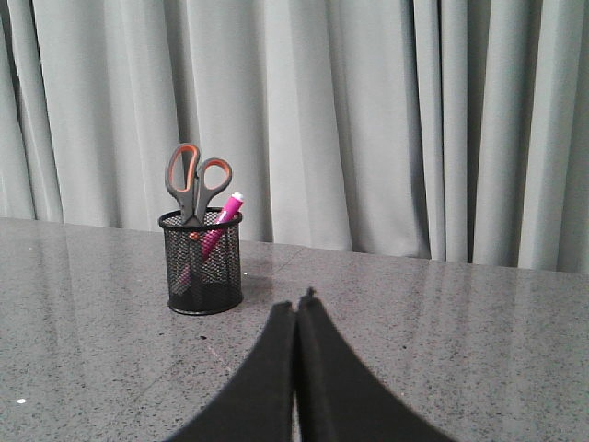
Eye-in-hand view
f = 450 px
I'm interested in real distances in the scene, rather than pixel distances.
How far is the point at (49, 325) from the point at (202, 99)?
0.391 m
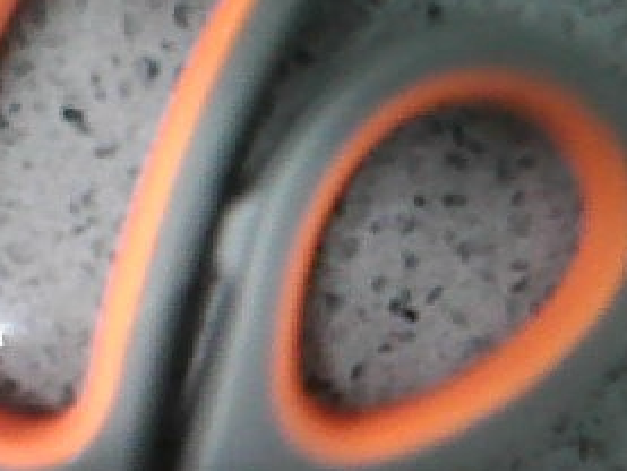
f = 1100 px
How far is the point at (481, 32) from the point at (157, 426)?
0.050 m
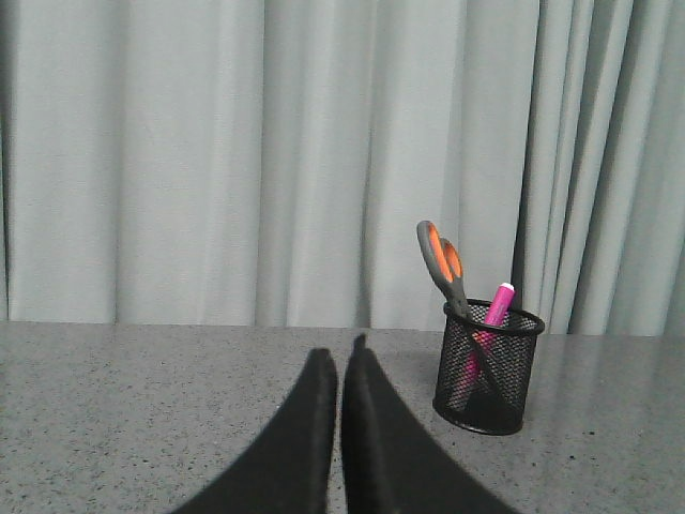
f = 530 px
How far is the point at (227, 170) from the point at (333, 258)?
0.173 m
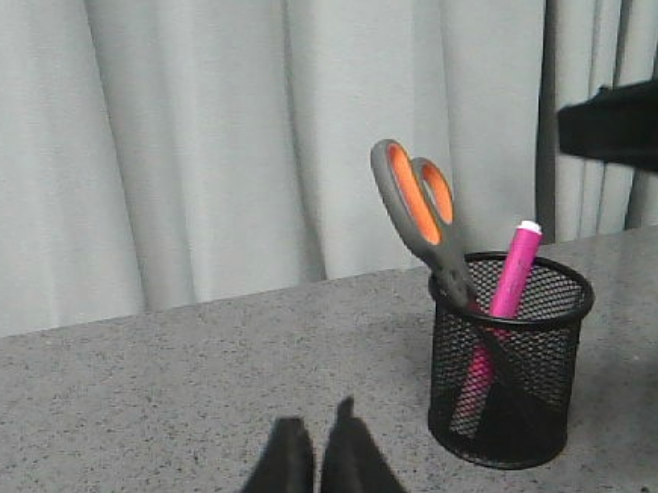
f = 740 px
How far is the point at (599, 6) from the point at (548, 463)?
0.413 m
